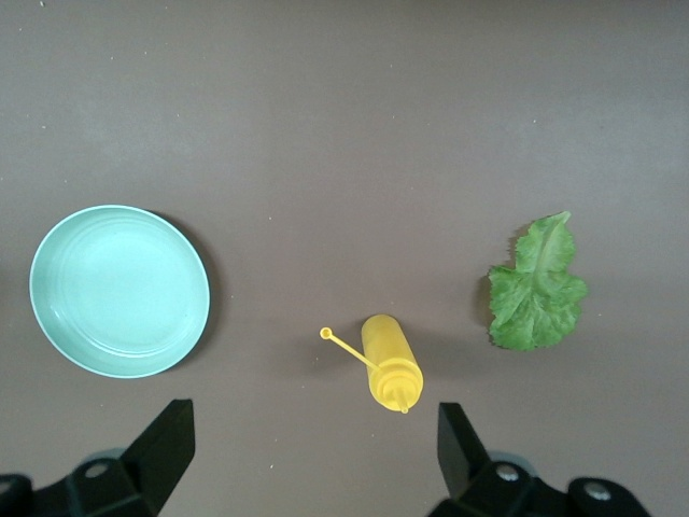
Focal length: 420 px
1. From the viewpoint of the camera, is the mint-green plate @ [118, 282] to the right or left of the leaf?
left
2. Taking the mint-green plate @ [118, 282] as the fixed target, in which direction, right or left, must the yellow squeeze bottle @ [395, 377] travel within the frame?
left
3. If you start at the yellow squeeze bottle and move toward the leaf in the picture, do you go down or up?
up
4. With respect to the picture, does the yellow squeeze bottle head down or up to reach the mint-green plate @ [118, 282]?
up
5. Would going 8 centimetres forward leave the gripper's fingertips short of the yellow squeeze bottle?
yes
